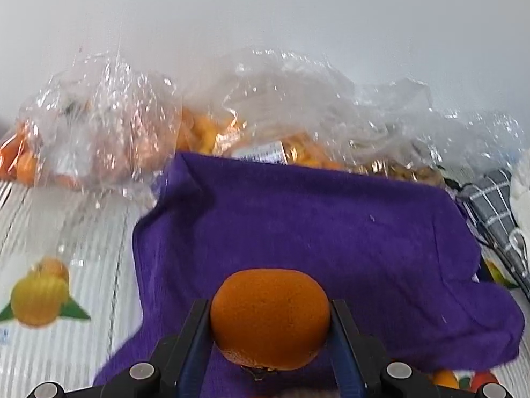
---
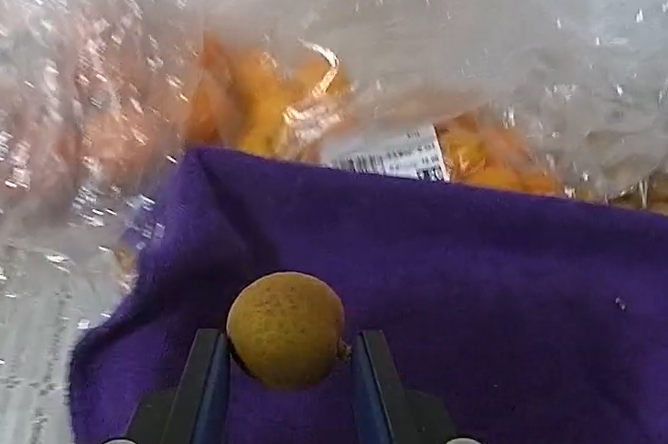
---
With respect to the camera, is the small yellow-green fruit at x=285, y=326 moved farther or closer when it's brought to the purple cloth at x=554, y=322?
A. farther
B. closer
A
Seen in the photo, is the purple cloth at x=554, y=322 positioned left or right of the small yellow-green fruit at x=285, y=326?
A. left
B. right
B
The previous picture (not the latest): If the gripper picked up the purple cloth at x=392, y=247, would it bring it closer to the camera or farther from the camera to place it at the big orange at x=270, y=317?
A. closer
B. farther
A
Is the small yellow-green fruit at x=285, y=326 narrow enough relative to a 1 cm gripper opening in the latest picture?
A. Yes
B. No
B
